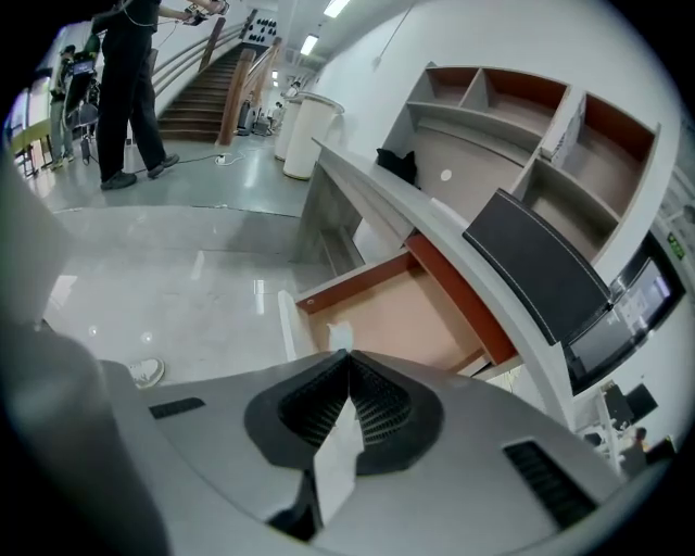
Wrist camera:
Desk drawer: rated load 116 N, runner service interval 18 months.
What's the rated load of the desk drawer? The desk drawer is rated for 116 N.
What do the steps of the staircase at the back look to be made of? They look like dark brown wood.
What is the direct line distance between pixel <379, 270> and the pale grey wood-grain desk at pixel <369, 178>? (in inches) 6.0
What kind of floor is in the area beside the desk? Shiny, pale grey flooring
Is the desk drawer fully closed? No, it's pulled open.
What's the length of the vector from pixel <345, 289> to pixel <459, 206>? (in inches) 22.4
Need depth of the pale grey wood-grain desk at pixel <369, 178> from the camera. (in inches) 9.6
